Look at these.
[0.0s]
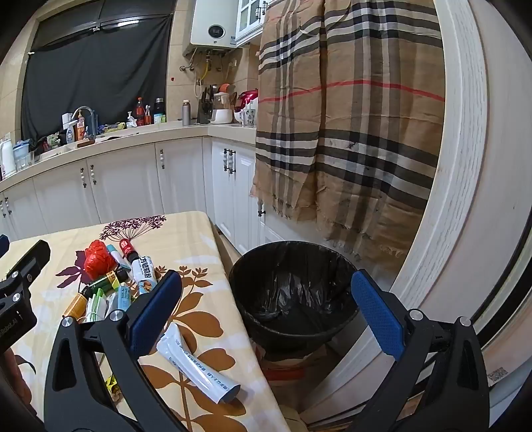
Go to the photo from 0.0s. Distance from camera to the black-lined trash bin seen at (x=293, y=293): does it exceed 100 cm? No.
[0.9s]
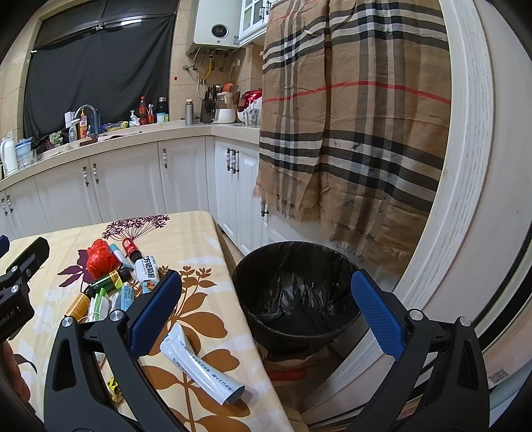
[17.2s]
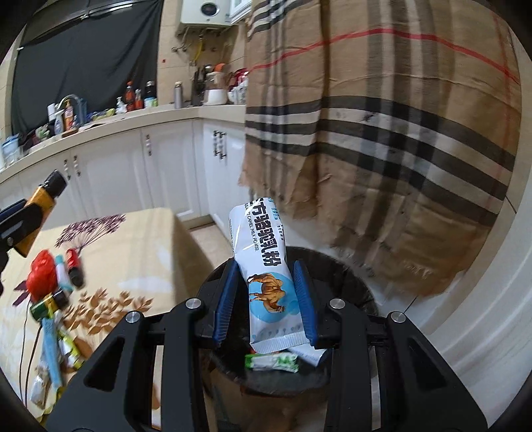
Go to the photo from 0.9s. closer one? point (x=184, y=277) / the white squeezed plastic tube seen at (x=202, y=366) white squeezed plastic tube seen at (x=202, y=366)
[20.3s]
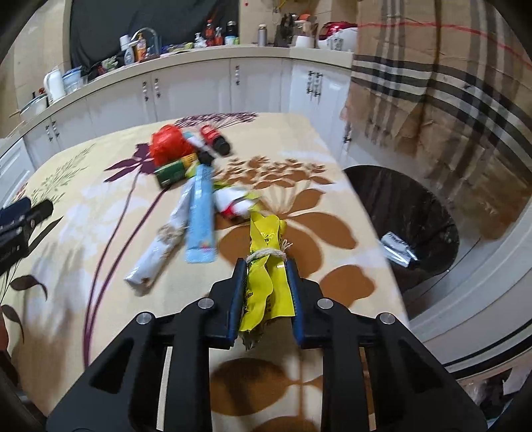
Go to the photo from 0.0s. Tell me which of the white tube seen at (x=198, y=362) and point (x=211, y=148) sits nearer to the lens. white tube seen at (x=198, y=362)
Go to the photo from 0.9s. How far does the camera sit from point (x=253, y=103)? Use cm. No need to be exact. 104
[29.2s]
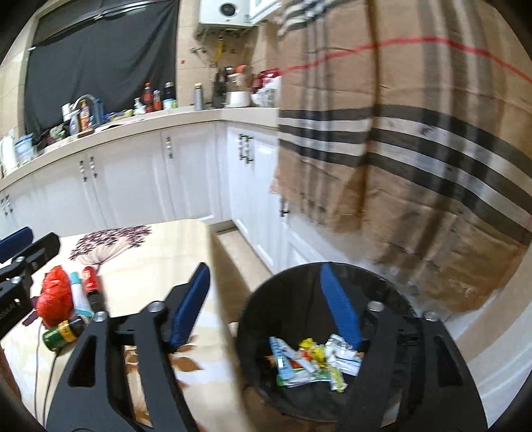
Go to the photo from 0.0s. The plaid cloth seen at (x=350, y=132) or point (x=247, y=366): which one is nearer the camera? point (x=247, y=366)
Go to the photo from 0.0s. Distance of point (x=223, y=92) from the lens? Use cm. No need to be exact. 138
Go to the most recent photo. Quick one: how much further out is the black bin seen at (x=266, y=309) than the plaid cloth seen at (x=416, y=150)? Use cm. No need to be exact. 11
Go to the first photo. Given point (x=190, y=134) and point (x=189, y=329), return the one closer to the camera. point (x=189, y=329)
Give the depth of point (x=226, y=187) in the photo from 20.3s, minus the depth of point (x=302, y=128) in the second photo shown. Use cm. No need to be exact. -29
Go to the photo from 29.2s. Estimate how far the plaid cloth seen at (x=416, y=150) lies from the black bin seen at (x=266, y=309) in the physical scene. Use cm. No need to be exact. 33
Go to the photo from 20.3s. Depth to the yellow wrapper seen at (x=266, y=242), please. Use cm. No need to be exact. 12
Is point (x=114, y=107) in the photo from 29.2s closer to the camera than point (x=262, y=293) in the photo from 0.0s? No.
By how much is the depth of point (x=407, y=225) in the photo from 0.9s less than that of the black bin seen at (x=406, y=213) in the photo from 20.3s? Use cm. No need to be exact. 7
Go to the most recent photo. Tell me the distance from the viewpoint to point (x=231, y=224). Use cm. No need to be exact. 134
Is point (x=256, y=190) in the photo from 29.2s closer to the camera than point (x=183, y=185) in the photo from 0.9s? Yes.
